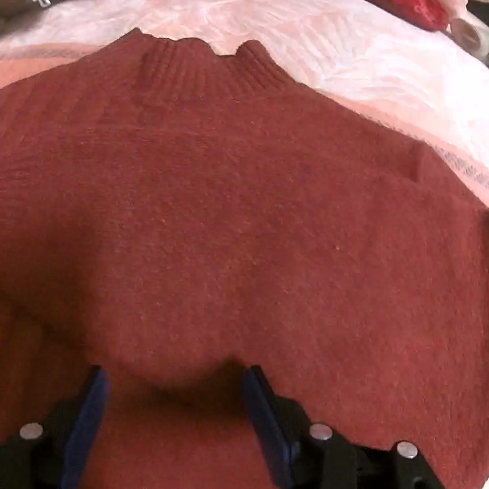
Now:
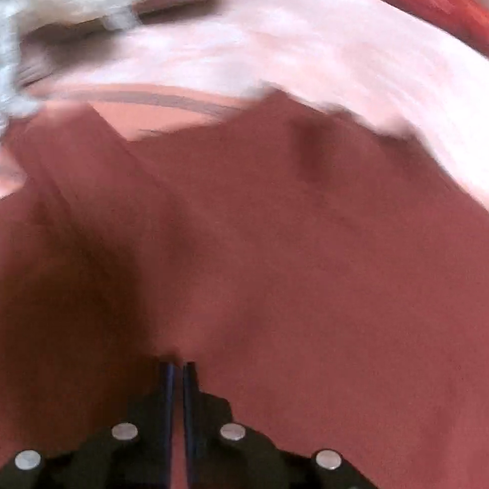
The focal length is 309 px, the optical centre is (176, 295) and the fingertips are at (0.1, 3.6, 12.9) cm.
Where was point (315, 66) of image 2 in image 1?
[192, 17]
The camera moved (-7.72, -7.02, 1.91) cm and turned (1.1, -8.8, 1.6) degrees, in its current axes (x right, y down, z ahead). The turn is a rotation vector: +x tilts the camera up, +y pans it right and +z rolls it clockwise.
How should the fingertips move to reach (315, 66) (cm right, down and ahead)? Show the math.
Same point in image 1: (192, 17)
Lens distortion: too large to triangulate
Depth by eye: about 18.4 cm
Right of the camera: about 11.5 cm
Down from the camera: about -19.0 cm
From the fingertips = (right, down, depth) - fingertips = (11.5, -19.0, 18.4) - (0.1, 3.6, 12.9) = (11.4, -22.6, 5.5) cm
Would closing now pinch that exact spot? no
